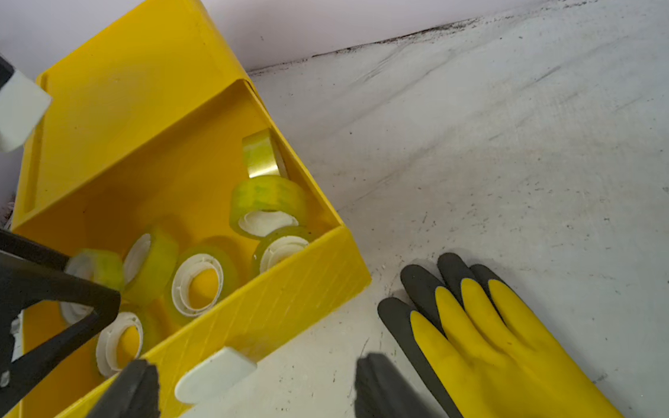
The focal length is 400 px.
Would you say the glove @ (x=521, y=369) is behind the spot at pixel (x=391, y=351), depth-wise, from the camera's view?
No.
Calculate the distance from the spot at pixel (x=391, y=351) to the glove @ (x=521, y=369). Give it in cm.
9.3 cm.
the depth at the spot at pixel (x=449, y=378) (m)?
0.312 m.
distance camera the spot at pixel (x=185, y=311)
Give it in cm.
23.8 cm.
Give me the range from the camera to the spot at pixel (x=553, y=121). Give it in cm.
43.1 cm.
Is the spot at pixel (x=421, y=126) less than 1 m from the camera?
Yes.
